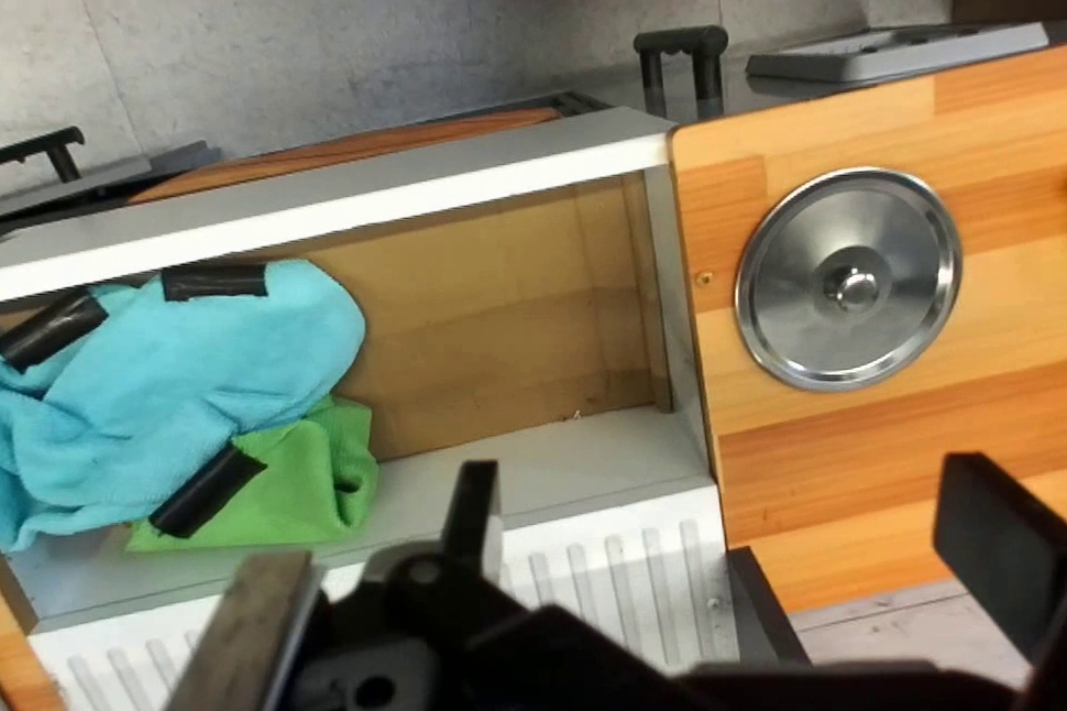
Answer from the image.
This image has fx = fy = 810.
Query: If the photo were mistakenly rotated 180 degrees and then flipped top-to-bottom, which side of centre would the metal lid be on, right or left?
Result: left
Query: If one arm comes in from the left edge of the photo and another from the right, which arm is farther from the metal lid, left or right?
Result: left
